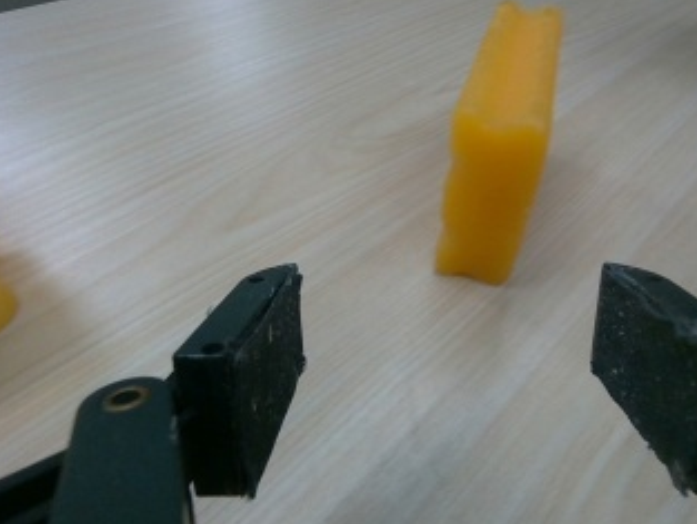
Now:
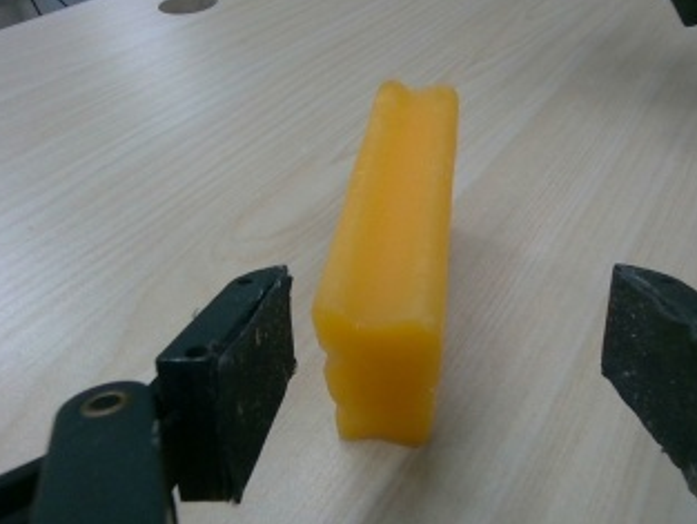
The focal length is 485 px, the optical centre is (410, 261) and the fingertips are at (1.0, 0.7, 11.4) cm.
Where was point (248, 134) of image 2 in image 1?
[352, 71]
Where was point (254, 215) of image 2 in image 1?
[364, 123]
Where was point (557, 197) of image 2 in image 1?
[632, 137]
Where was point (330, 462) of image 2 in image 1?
[425, 288]
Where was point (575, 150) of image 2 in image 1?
[653, 106]
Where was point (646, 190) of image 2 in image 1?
out of view
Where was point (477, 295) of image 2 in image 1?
[554, 196]
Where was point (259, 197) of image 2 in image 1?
[368, 112]
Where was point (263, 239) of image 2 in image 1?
[374, 140]
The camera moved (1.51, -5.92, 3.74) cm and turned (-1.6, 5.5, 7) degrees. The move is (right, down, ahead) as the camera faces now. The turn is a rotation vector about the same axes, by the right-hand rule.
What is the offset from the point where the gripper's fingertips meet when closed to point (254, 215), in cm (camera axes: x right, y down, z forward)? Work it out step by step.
Match in image 1: (364, 123)
Lens distortion: small
Without the rotation = (364, 123) rotated by (1.6, -5.5, -7) degrees = (298, 116)
Shift in y = 116 - 215 = -99 px
Pixels from centre = 116 - 261 = -145 px
Depth = (focal length × move down - pixels from centre × move ahead) / shift = (485 × (-5.92) - (-145) × 3.74) / (-99) = (-2871.2 - (-542.3)) / (-99) = -2328.9 / (-99) = 23.5 cm
Right of the camera = (x - centre x) × depth / focal length = (254 - 410) × 23.5 / 485 = -7.6 cm
Down from the camera = (y - centre y) × depth / focal length = (215 - 261) × 23.5 / 485 = -2.2 cm
Offset = (right, down, depth) - fingertips = (-7.6, -2.2, 23.5) - (1.0, 0.7, 11.4) = (-8.6, -2.9, 12.1) cm
Between the fingers? no
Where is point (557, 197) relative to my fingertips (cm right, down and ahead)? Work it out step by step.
Match in image 1: (632, 137)
Lens distortion: small
Without the rotation = (632, 137) rotated by (1.6, -5.5, -7) degrees = (563, 105)
Shift in y = 105 - 197 = -92 px
Pixels from centre = 105 - 261 = -156 px
Depth = (focal length × move down - pixels from centre × move ahead) / shift = (485 × (-5.92) - (-156) × 3.74) / (-92) = (-2871.2 - (-583.44)) / (-92) = -2287.76 / (-92) = 24.9 cm
Right of the camera = (x - centre x) × depth / focal length = (557 - 410) × 24.9 / 485 = 7.5 cm
Down from the camera = (y - centre y) × depth / focal length = (197 - 261) × 24.9 / 485 = -3.3 cm
Offset = (right, down, depth) - fingertips = (7.5, -3.3, 24.9) - (1.0, 0.7, 11.4) = (6.5, -4.0, 13.5) cm
Between the fingers? no
